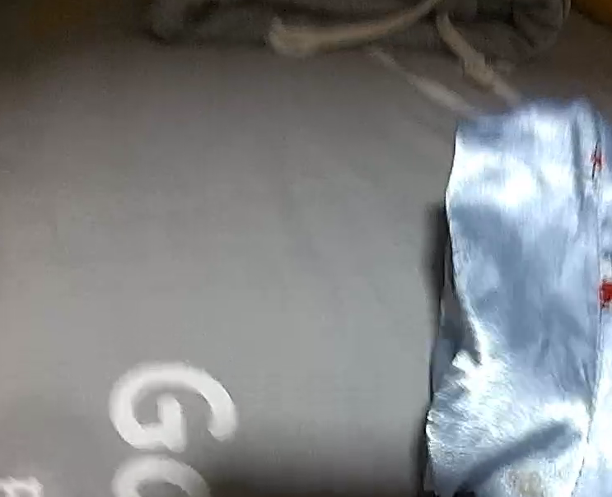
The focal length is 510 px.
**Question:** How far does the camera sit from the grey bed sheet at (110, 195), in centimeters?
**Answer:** About 20.2 cm from the camera.

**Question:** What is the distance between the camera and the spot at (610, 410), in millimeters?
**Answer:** Roughly 114 mm.

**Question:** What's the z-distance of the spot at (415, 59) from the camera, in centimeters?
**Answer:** The depth is 31.3 cm.

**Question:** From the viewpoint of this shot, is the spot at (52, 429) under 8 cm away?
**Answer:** No.

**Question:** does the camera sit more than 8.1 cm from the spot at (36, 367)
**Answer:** Yes.

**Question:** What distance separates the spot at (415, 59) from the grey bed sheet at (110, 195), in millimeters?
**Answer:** Best guess: 209 mm.

